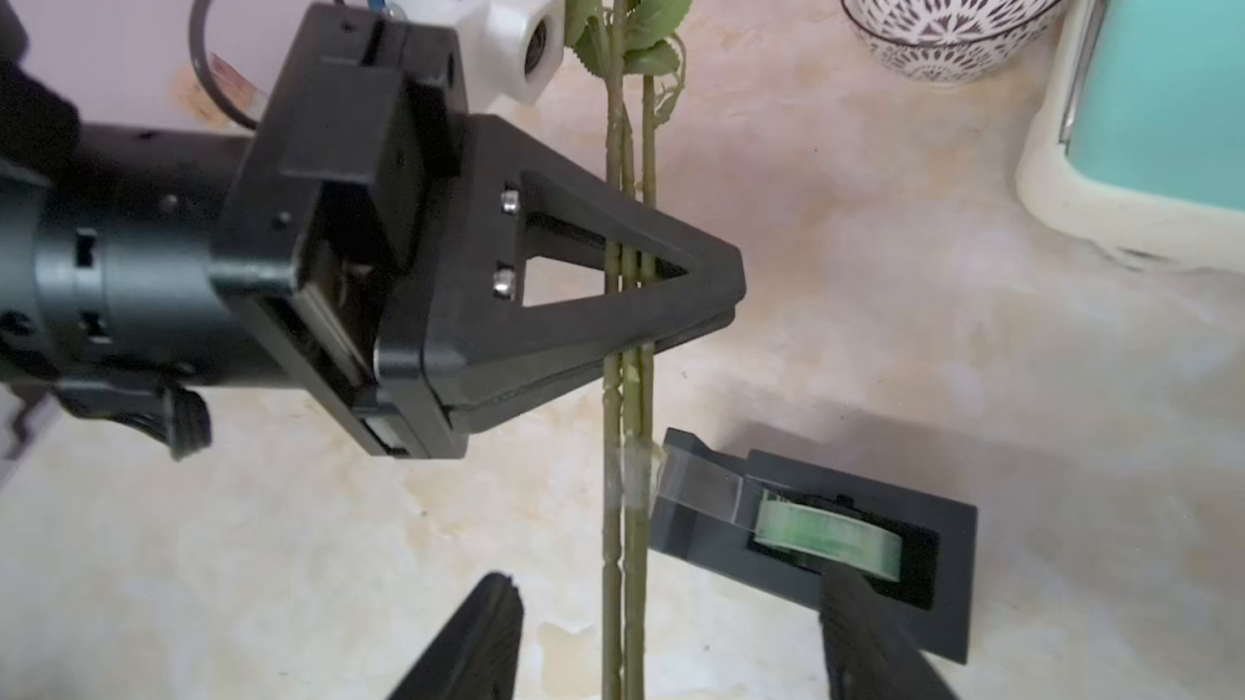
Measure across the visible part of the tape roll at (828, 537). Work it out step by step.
Actual span: about 4.7 cm
Edge pixels: (757, 516), (902, 557)
Span in the image = sqrt((902 - 757)^2 + (557 - 516)^2) = 151 px
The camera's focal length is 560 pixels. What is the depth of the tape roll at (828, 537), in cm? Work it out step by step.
Depth = focal length * actual span / span in the image = 560 * 4.7 / 151 = 17.4 cm
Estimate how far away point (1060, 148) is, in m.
0.249
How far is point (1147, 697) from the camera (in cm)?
18.9
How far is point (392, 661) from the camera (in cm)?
28.4
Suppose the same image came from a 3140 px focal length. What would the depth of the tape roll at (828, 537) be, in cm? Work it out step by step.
Depth = focal length * actual span / span in the image = 3140 * 4.7 / 151 = 97.7 cm
